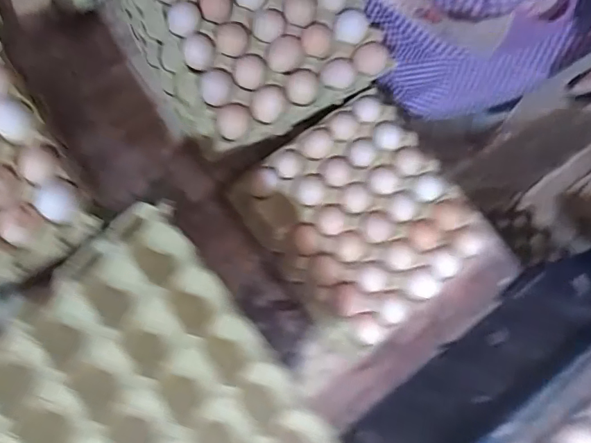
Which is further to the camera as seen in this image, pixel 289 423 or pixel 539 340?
pixel 539 340

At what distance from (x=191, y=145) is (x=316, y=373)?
0.388m

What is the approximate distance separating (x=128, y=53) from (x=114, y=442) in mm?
556

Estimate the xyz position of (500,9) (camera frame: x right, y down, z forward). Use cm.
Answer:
(19.5, -20.7, 44.7)

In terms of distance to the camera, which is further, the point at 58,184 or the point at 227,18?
the point at 227,18

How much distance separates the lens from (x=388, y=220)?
2.253ft

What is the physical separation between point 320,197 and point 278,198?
61 millimetres

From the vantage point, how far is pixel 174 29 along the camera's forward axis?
1.754ft

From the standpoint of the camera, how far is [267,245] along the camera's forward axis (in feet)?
2.127

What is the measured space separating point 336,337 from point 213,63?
1.321 feet

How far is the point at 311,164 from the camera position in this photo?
661 millimetres

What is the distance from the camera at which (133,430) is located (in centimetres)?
39.6

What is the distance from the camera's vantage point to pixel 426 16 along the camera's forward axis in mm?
530

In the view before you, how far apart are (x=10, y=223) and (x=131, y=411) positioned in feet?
0.719

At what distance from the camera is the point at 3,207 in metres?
0.433

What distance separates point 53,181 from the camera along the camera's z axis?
1.458ft

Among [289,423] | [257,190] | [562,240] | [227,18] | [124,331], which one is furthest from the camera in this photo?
[562,240]

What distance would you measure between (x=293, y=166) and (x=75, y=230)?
0.311 meters

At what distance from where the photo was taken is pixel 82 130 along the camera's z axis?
65.8 cm

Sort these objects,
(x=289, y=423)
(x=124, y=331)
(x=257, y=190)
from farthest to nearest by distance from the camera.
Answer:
(x=257, y=190) → (x=289, y=423) → (x=124, y=331)

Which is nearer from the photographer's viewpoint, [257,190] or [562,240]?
[257,190]

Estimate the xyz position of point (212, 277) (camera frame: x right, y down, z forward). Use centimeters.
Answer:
(-7.6, 4.8, 40.8)

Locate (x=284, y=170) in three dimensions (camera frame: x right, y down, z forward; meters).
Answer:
(-0.018, -0.076, 0.651)
